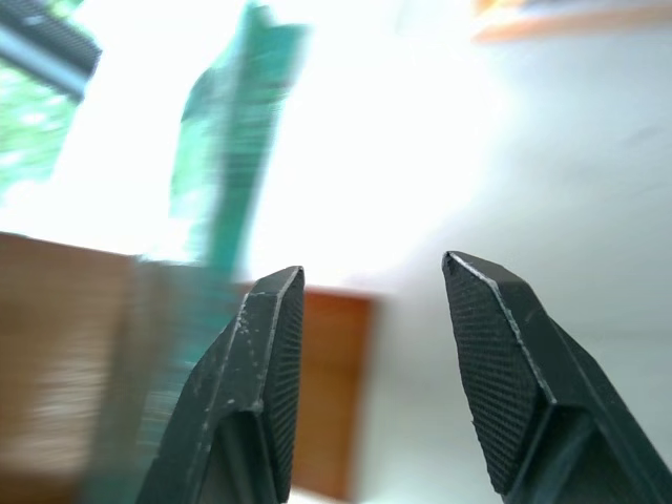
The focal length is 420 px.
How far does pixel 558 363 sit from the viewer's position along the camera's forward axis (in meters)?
0.06

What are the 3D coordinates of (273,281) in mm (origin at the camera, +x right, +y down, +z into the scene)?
(-13, 6, 85)

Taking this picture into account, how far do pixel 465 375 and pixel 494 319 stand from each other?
0.02m

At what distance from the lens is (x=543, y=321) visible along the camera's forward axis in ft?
0.22

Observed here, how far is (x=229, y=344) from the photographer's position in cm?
6.7

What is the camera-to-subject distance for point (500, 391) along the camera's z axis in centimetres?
7.1

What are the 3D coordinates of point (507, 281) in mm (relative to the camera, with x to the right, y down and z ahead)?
(31, 5, 74)

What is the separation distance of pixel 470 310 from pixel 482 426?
0.073 feet

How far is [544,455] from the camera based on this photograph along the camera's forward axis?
0.06 m

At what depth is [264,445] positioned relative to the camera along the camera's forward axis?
0.204ft

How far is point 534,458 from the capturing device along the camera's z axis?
2.47 inches

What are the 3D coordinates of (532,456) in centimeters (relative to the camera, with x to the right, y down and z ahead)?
(3.0, 3.1, 6.3)

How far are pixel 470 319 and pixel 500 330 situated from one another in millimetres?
14

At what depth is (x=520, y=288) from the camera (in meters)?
0.07

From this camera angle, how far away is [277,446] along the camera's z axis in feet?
0.21

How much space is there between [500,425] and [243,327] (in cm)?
4.7
